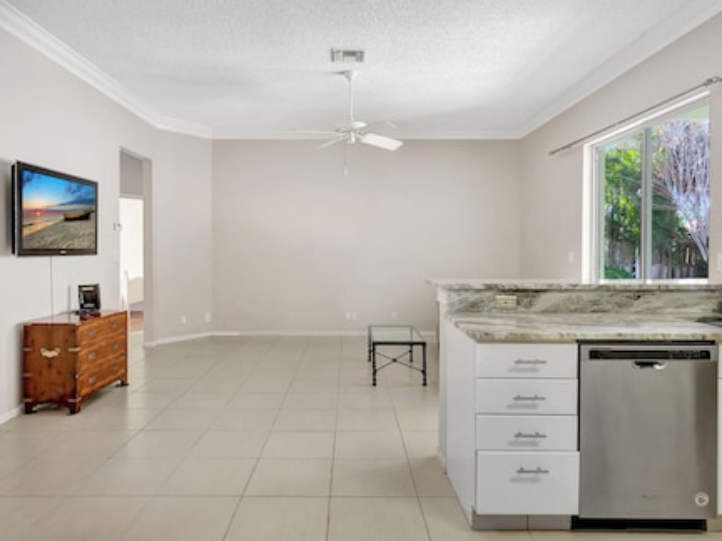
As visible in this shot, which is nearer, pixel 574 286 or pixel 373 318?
pixel 574 286

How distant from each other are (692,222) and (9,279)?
16.9 feet

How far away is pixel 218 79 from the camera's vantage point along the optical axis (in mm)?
4952

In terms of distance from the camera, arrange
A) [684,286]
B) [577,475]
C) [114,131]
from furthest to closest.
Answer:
[114,131] → [684,286] → [577,475]

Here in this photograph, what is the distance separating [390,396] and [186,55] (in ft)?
11.4

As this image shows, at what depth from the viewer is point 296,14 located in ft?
11.7

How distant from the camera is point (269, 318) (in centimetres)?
729

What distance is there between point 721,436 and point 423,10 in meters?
3.09

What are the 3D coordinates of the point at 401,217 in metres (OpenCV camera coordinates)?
(0.59, -0.78, 7.34)

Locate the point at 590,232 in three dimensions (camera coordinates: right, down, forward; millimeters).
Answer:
(2474, -413, 5507)

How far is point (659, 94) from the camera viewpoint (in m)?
3.96

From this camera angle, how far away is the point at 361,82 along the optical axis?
5.09m

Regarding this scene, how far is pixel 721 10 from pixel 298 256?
5371 millimetres

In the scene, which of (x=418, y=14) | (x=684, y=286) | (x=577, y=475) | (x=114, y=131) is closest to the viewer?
(x=577, y=475)

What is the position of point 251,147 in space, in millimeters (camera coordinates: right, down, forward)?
(-1600, -1791, 7211)

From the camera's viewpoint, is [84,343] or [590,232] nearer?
[84,343]

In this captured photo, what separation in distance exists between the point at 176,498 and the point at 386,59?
3781mm

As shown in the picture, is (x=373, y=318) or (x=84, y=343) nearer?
(x=84, y=343)

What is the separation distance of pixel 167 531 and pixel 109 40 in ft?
12.2

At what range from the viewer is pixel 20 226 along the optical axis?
3.57 metres

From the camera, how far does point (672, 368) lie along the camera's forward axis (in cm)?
223

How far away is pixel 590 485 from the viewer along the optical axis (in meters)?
2.25

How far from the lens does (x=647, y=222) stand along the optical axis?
181 inches
